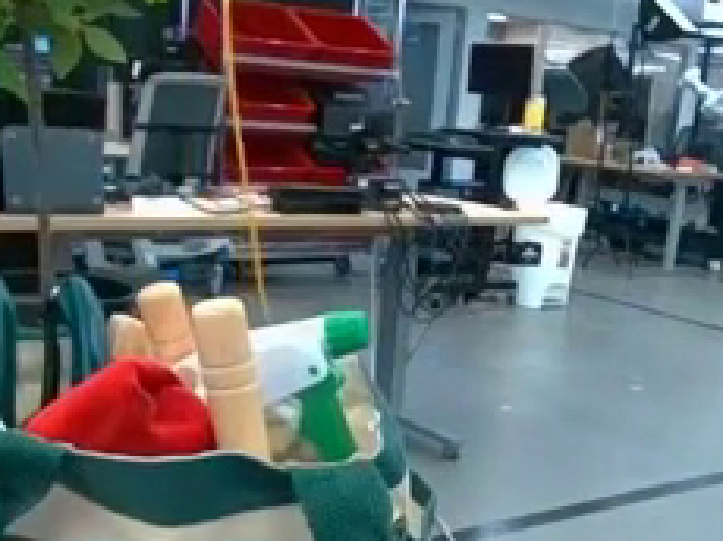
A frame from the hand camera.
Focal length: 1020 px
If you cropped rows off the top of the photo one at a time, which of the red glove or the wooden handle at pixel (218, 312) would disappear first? The wooden handle
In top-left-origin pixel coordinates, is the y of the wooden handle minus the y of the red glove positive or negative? Negative
